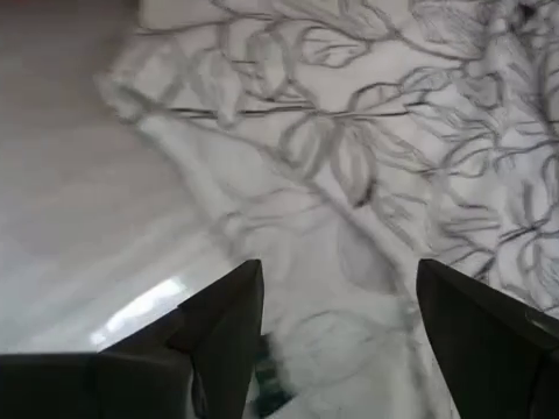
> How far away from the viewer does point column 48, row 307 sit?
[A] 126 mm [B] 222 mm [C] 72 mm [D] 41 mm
[A]
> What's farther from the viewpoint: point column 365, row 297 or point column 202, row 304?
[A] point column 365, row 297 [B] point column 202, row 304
[A]
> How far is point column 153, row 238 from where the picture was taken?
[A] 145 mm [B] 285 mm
[A]
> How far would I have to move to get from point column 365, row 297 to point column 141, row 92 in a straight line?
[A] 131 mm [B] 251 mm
[A]
